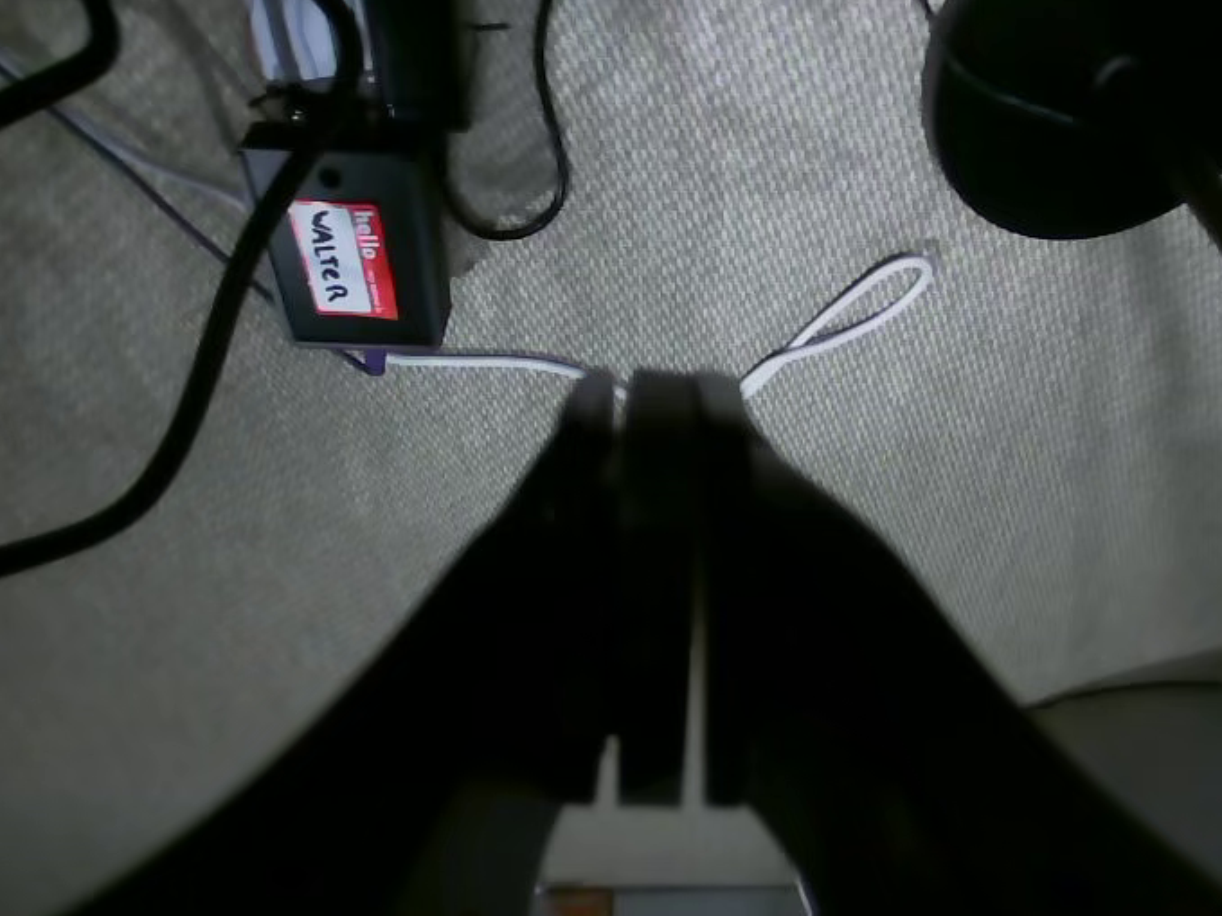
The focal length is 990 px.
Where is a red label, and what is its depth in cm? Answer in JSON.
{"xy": [355, 260], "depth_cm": 55.5}
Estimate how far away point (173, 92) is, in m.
0.553
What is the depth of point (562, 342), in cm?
70.3
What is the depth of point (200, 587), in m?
0.855
